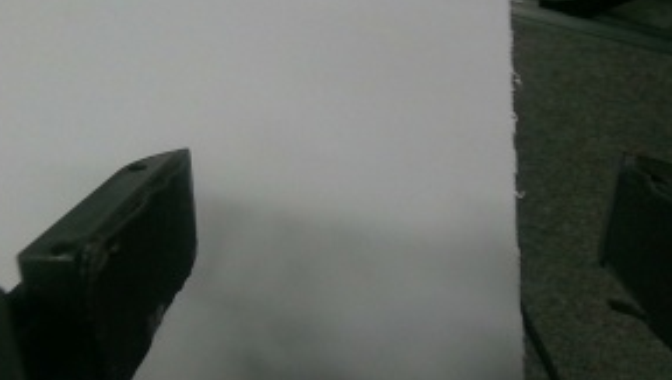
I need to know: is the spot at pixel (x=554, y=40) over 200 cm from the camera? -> Nope.
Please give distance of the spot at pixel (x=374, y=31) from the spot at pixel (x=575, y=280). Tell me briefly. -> Looks like 83.1 cm.
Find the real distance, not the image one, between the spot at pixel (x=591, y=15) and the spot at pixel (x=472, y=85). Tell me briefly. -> Around 134.8 cm, point to point.
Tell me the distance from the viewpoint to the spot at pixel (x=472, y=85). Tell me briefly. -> Roughly 16.3 cm.
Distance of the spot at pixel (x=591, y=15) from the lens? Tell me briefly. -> 128.0 cm or so.
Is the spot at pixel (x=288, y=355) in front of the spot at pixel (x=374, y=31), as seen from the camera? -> Yep.
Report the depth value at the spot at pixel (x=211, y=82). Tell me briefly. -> It's roughly 15.4 cm from the lens.
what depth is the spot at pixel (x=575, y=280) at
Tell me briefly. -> Estimated at 87.2 cm.
